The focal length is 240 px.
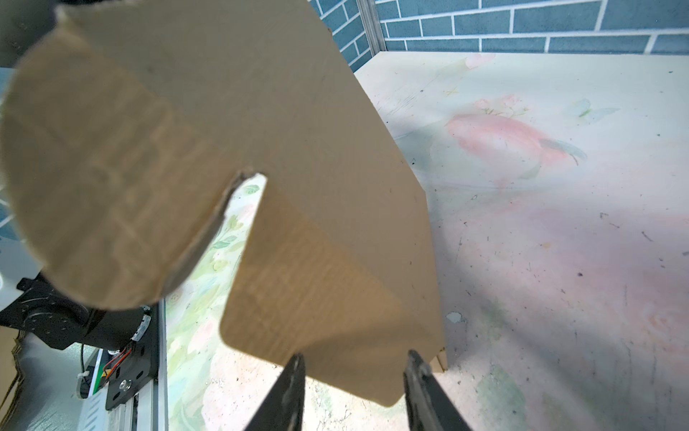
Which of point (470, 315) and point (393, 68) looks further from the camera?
point (393, 68)

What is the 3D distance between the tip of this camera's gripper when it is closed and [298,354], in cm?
1.9

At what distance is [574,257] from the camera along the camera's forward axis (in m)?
0.21

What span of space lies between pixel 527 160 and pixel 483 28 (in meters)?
0.34

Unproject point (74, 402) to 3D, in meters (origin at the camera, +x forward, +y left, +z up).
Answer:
(0.353, 0.403, -0.240)

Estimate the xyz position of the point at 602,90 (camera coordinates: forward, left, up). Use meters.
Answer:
(0.305, -0.316, 0.160)

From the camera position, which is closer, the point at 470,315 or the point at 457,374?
the point at 457,374

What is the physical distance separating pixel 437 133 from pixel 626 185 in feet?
0.71

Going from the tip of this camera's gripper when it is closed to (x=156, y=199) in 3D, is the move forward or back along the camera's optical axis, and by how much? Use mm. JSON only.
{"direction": "back", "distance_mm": 42}

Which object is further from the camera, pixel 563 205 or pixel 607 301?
pixel 563 205

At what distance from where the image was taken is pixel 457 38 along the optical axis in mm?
528

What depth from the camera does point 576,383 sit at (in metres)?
0.17

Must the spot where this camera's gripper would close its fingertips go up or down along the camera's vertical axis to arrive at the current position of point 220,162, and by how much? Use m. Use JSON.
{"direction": "up", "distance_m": 0.065}

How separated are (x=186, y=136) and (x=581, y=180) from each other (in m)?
0.34

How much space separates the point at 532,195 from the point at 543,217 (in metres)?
0.03

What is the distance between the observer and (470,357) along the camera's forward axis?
0.20 m

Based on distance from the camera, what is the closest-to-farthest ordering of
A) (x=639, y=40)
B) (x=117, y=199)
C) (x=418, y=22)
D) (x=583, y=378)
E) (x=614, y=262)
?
(x=117, y=199)
(x=583, y=378)
(x=614, y=262)
(x=639, y=40)
(x=418, y=22)

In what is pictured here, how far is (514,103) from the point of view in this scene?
0.35 m

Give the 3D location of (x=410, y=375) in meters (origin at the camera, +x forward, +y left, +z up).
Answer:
(0.082, -0.020, -0.047)

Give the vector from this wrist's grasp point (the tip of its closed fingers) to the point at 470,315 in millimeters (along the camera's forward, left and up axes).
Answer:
(124, -109, -25)

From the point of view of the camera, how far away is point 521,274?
222 mm

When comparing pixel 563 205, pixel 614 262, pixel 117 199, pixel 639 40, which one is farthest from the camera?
pixel 639 40

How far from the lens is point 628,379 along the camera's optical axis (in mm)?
161

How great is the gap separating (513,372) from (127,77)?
0.25m

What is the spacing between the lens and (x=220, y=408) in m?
0.26

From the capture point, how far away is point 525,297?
211 millimetres

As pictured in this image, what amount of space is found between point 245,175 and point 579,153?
13.85 inches
